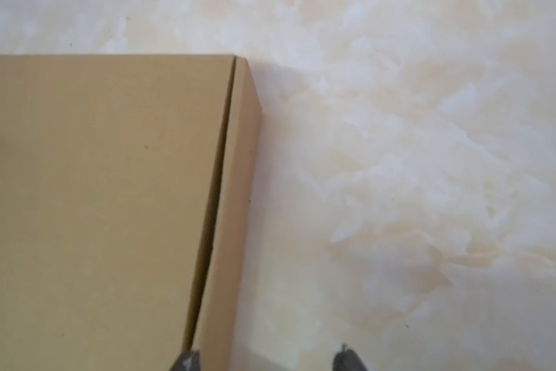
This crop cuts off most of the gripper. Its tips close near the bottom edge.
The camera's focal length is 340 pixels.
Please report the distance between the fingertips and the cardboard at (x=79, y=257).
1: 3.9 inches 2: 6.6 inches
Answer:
1
